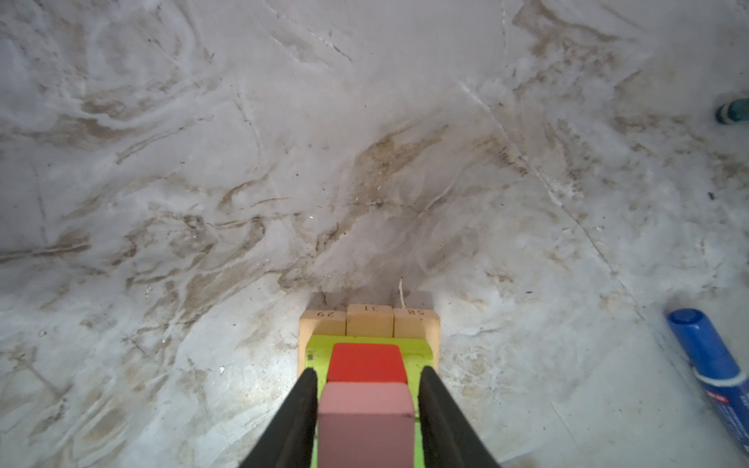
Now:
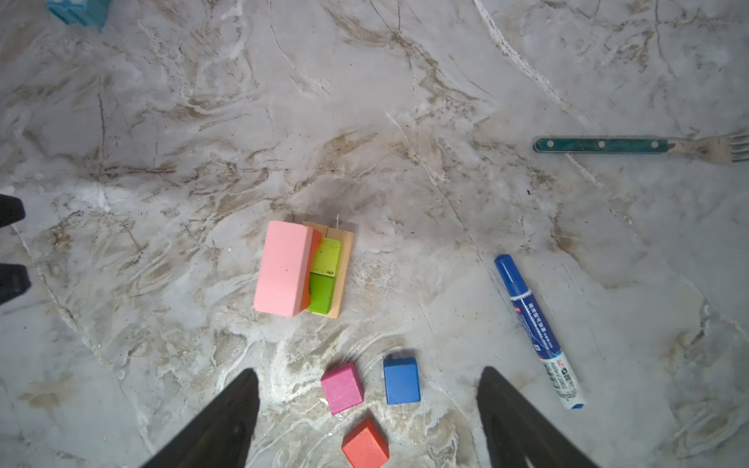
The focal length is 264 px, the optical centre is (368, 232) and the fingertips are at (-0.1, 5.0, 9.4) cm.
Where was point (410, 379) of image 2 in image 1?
out of view
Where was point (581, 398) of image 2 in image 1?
out of view
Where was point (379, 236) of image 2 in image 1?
[475, 306]
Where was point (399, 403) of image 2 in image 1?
out of view
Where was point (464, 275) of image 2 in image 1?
[617, 348]
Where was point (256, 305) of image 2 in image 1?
out of view
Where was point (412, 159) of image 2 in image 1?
[515, 165]
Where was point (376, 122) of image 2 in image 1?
[445, 104]
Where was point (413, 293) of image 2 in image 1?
[540, 389]
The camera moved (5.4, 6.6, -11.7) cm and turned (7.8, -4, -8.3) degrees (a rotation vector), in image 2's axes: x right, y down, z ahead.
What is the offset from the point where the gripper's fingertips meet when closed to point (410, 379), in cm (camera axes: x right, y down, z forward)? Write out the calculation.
In image 1: out of view, so can't triangulate
Estimated depth ~ 22.9 cm
Right of the camera ~ 3.6 cm
Down from the camera ~ 11.9 cm
From the fingertips = (right, down, depth) - fingertips = (3.6, 11.9, 22.9) - (-0.1, 5.0, 9.4) = (3.7, 6.9, 13.5) cm
Would the fingertips close on that exact spot? no
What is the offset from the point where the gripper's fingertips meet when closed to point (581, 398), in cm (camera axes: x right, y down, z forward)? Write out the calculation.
In image 1: out of view, so can't triangulate
Estimated depth ~ 21.7 cm
Right of the camera ~ 17.6 cm
Down from the camera ~ 12.8 cm
From the fingertips = (right, down, depth) - fingertips = (17.6, 12.8, 21.7) - (-0.1, 5.0, 9.4) = (17.7, 7.8, 12.3) cm
Would the fingertips close on that exact spot? no
